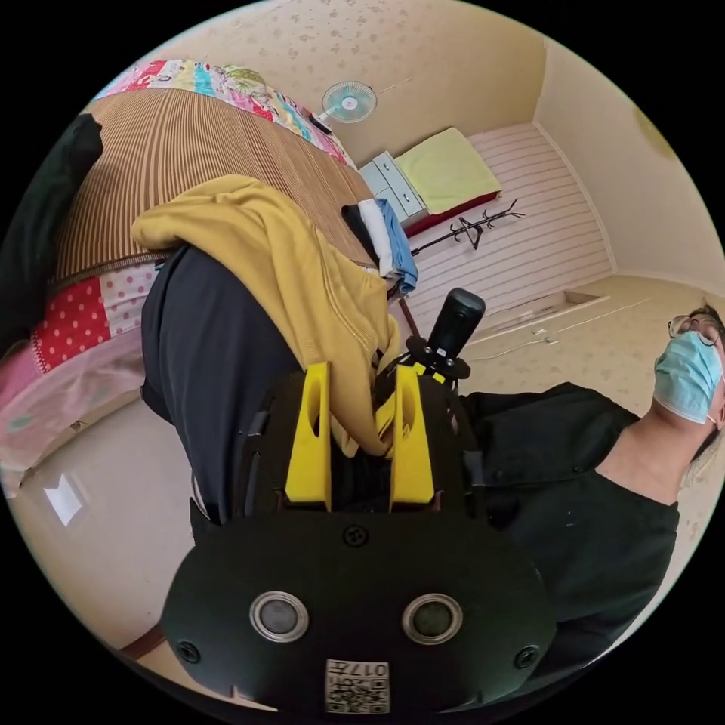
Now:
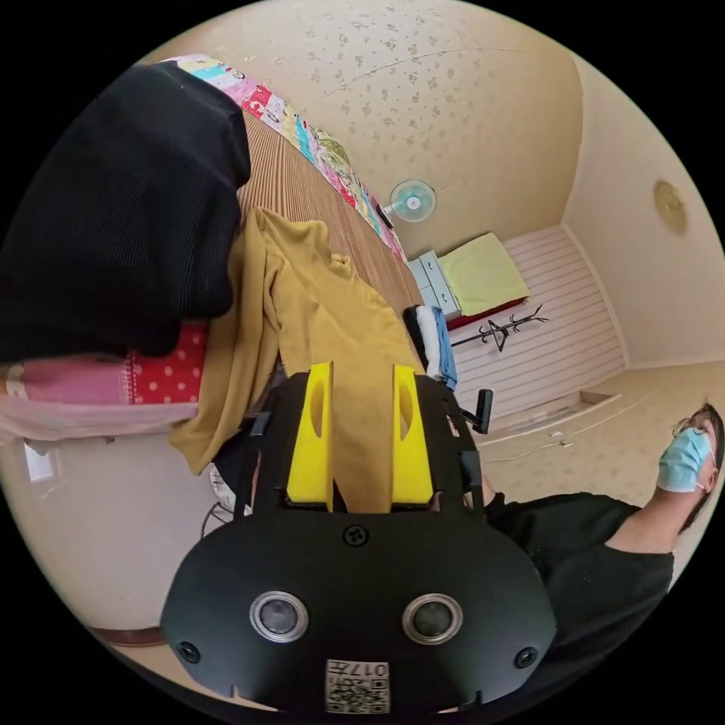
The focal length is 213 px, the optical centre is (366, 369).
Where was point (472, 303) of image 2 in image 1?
[439, 201]
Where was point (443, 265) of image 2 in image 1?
[401, 165]
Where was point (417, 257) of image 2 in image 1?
[369, 160]
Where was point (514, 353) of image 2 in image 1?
[491, 250]
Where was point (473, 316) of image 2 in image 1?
[441, 215]
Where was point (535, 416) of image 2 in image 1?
[517, 316]
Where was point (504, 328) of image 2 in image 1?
[477, 225]
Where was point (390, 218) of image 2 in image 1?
[327, 124]
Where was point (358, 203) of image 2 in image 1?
[278, 115]
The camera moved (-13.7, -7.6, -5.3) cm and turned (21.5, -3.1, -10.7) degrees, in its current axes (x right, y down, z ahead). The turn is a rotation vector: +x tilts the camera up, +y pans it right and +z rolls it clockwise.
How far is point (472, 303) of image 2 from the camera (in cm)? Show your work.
Match in image 1: (439, 201)
Lens distortion: too large to triangulate
Depth by eye ≈ 246.8 cm
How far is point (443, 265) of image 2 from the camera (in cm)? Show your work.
Match in image 1: (401, 165)
Lens distortion: too large to triangulate
Depth by eye ≈ 260.0 cm
